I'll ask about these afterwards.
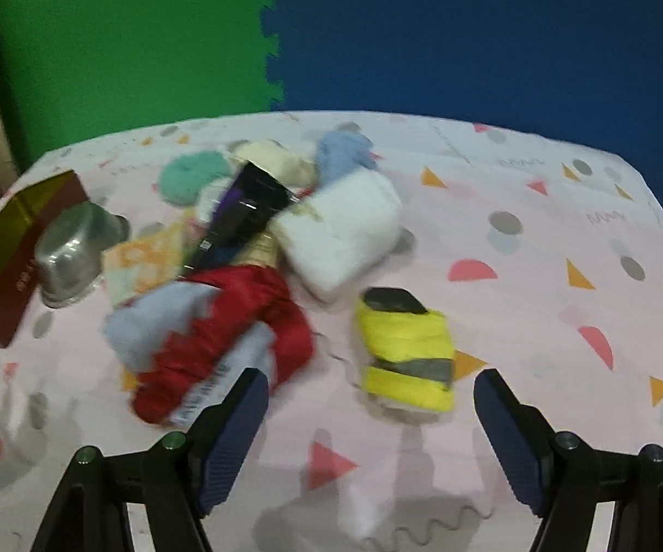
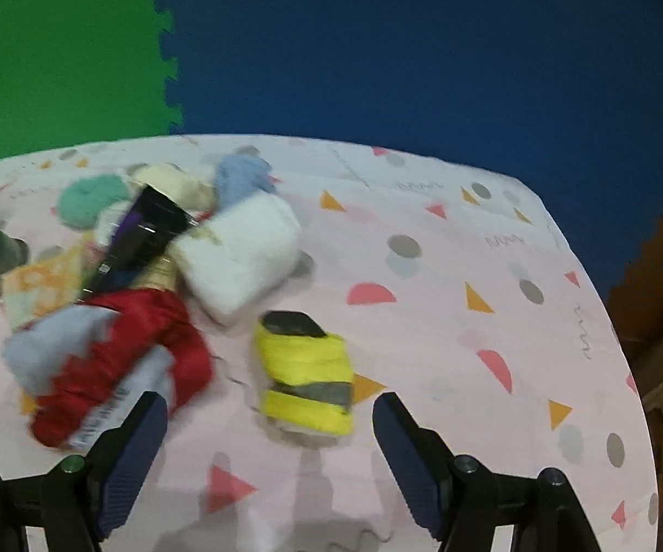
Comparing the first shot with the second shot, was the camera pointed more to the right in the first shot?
no
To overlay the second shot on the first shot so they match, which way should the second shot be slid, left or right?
right
